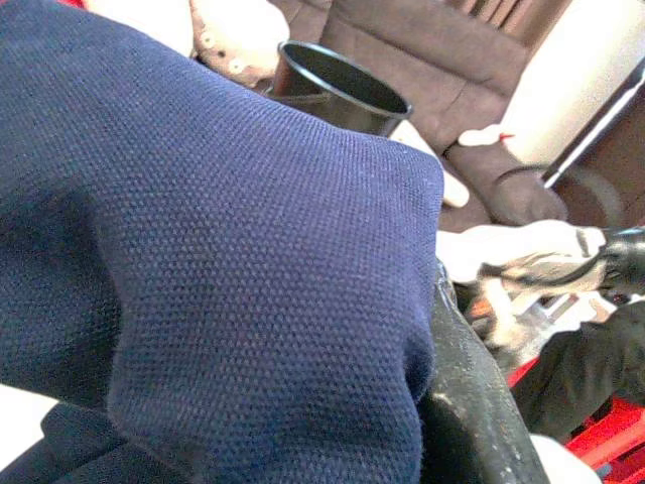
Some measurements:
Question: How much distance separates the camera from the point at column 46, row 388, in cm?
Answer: 6.3 cm

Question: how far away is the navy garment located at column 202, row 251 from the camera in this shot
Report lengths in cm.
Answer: 5.5 cm

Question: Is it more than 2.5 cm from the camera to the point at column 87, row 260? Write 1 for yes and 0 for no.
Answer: 1

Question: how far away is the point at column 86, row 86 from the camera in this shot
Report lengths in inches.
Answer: 2.4 in

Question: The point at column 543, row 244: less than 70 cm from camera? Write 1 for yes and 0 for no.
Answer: 1

